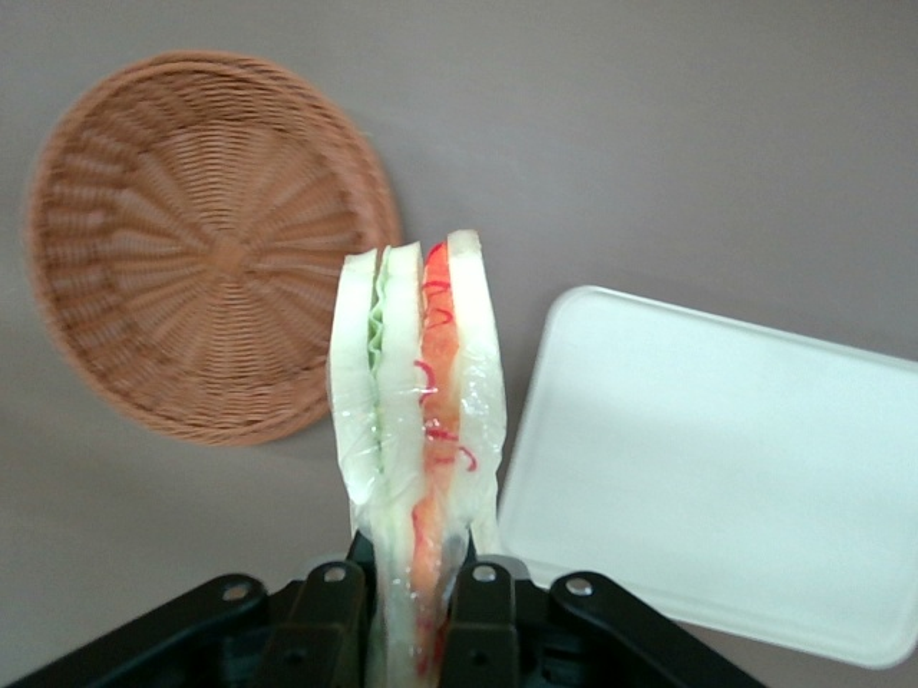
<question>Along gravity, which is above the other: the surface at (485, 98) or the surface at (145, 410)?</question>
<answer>surface at (145, 410)</answer>
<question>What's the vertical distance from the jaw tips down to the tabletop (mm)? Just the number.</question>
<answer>314</answer>
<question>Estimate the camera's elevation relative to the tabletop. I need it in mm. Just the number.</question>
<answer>467</answer>
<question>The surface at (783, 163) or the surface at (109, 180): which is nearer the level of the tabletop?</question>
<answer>surface at (783, 163)</answer>
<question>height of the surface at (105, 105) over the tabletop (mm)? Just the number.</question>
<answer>52</answer>
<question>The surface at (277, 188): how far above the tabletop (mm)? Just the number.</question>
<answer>16</answer>
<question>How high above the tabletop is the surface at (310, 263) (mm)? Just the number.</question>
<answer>16</answer>
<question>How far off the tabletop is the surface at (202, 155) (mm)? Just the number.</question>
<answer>16</answer>
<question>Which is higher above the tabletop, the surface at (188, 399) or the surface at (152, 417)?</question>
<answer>surface at (152, 417)</answer>
